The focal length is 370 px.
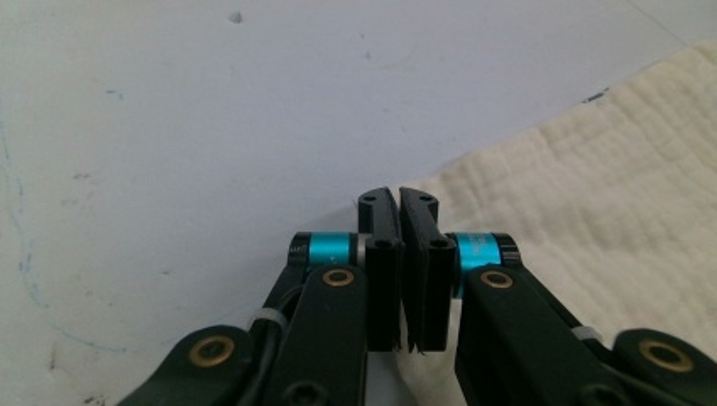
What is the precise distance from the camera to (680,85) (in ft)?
0.56

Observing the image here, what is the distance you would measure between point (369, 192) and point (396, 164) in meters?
0.02

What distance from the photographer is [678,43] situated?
0.609 ft

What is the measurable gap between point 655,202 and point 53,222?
204 millimetres

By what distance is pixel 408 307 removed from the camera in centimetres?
8.7

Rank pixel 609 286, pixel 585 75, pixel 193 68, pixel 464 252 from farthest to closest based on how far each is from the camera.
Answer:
pixel 585 75, pixel 193 68, pixel 609 286, pixel 464 252

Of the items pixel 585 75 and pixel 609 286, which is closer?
pixel 609 286

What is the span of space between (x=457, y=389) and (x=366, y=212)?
0.05 m

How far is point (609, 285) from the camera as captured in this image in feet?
0.39

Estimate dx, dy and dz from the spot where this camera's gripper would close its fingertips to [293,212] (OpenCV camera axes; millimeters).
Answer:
(-31, -5, 4)

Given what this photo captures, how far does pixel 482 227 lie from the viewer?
0.404 ft

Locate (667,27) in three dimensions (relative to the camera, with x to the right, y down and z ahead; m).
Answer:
(0.161, -0.092, 0.191)

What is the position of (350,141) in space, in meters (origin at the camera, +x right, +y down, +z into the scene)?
(-0.003, -0.023, 0.134)

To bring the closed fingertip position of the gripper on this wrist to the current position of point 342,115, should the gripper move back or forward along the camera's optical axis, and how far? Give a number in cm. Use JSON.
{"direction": "forward", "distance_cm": 2.5}

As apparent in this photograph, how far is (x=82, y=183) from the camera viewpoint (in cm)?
11.5

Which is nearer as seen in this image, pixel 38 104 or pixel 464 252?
pixel 464 252

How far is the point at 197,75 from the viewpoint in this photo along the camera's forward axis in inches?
5.52

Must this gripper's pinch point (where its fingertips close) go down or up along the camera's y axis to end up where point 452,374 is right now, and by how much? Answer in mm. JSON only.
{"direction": "down", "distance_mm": 33}

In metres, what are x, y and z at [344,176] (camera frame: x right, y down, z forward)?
(-0.005, -0.009, 0.126)

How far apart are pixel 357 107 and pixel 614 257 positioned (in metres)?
0.10

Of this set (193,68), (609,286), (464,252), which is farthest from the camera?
(193,68)

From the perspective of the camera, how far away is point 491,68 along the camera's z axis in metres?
0.16

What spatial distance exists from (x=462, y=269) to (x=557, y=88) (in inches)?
4.75

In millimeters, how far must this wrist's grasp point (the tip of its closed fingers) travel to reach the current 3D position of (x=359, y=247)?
31

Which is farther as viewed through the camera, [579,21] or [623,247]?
[579,21]

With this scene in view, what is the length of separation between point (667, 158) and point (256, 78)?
16.8 cm

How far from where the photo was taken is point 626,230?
0.13 m
